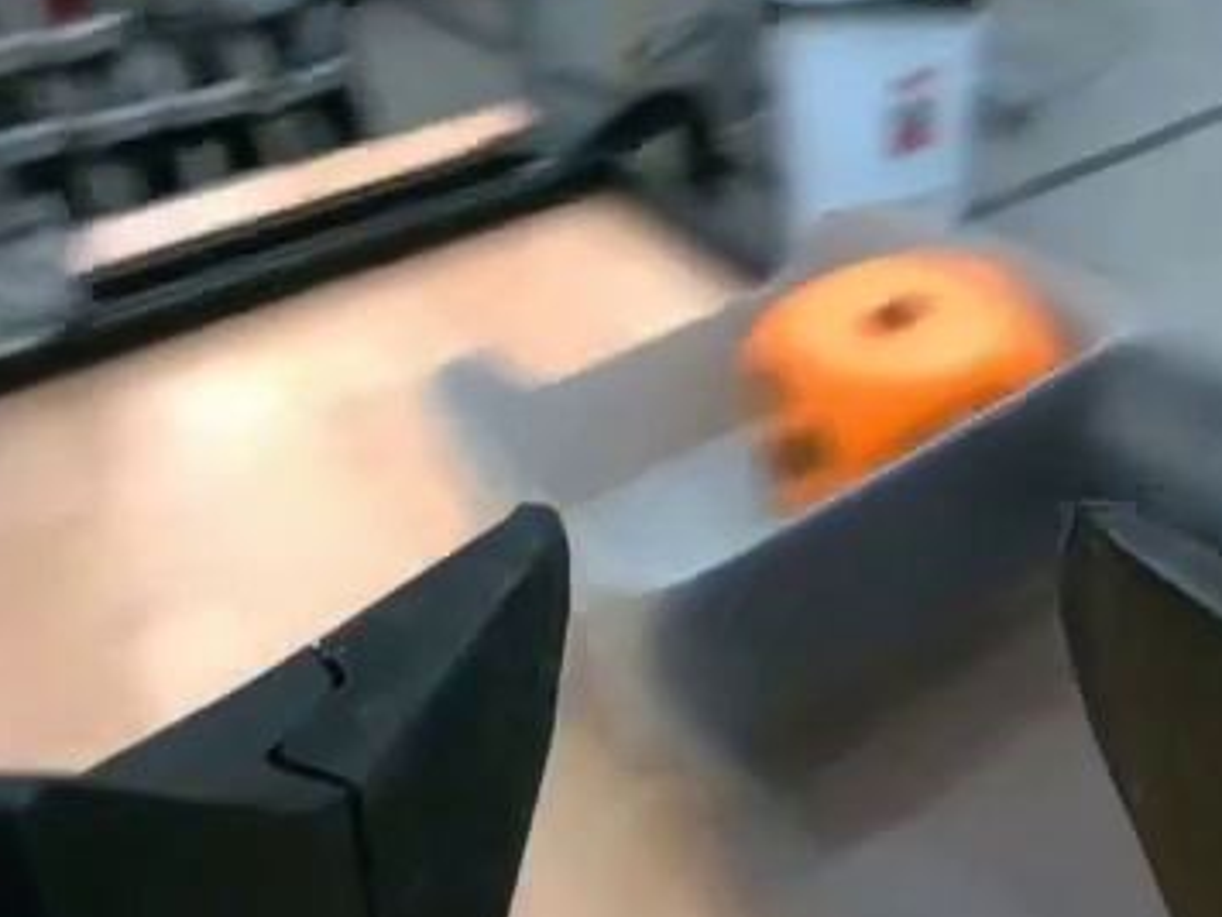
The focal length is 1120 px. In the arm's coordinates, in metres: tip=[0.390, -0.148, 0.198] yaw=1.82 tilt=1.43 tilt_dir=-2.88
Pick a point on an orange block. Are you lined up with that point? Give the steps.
Orange block: at (907, 338)
Where the gripper would land if lowered straight down: below the image
Offset right in the image: about 0.044 m
Offset up in the image: about 0.217 m
Image right, in the arm's axes = (cos(yaw), sin(yaw)) = (cos(1.82), sin(1.82)) = (-0.247, 0.969)
Image up, in the arm's axes = (-sin(yaw), cos(yaw)) = (-0.969, -0.247)
Move = offset right * image right + offset up * image up = 0.044 * (-0.247, 0.969) + 0.217 * (-0.969, -0.247) = (-0.221, -0.011) m
Goal = tip + move = (0.390, -0.148) + (-0.221, -0.011) = (0.169, -0.159) m
Length of the move = sqrt((-0.221)^2 + (-0.011)^2) = 0.221 m
Lined up (within 0.02 m)? 0.221 >= 0.02, so no
